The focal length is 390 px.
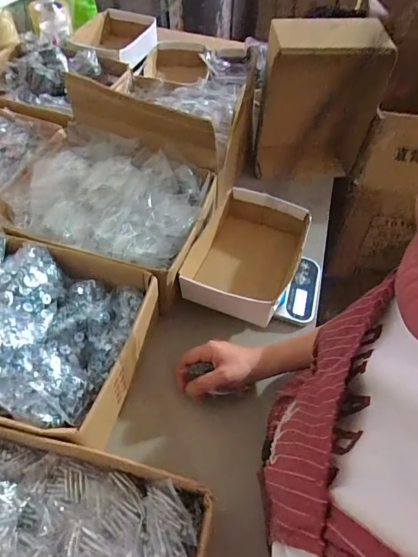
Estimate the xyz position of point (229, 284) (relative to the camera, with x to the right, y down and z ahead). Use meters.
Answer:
(0.036, 0.010, 0.692)

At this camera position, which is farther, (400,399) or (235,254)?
(235,254)

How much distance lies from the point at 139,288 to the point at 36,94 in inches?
25.55

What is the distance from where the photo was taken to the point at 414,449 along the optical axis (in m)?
0.197

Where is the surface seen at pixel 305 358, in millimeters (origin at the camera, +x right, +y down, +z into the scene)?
(139, 116, 565)

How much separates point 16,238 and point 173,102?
47.5 centimetres

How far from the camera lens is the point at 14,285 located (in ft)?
1.782

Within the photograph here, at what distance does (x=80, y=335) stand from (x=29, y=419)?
0.144 m

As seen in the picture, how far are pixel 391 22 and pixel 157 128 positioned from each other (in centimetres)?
76.7

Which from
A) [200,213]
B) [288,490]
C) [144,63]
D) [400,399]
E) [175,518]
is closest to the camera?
[400,399]

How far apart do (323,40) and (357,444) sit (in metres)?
0.739

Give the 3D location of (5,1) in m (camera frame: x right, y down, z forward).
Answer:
(-0.501, -0.682, 0.981)

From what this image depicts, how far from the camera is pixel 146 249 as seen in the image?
61.1cm

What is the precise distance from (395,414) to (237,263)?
19.80 inches

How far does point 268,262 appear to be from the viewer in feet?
2.381

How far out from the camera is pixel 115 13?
111.2cm

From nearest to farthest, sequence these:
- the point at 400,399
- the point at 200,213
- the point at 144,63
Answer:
the point at 400,399 → the point at 200,213 → the point at 144,63

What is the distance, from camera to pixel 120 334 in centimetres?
54.3

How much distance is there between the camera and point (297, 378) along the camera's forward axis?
505 mm

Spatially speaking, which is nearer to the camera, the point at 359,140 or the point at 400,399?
the point at 400,399

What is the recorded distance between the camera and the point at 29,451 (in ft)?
1.565

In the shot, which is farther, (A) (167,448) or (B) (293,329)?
(B) (293,329)

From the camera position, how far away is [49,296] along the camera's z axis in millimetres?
569
